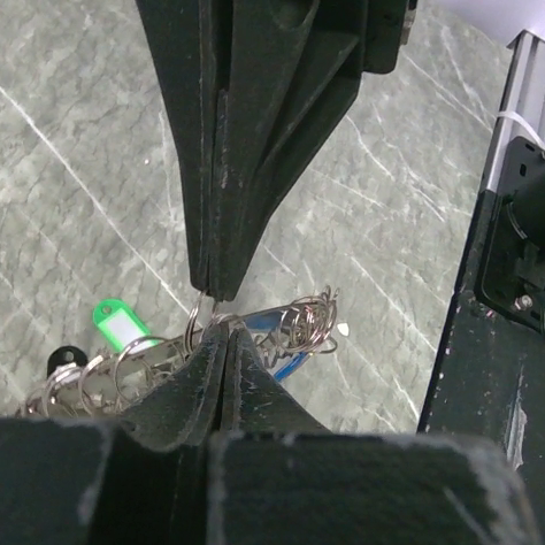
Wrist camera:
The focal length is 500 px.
[request] Suppose a hand presses on the camera-view left side of the black rail at pixel (501,381) and shoves it sideways; will the black rail at pixel (501,381) go away from the gripper or toward the gripper?
A) toward the gripper B) away from the gripper
[reply] B) away from the gripper
[request] Dragging the black rail at pixel (501,381) to the right in the image: away from the centre or toward the centre?
A) away from the centre B) toward the centre
[reply] A) away from the centre
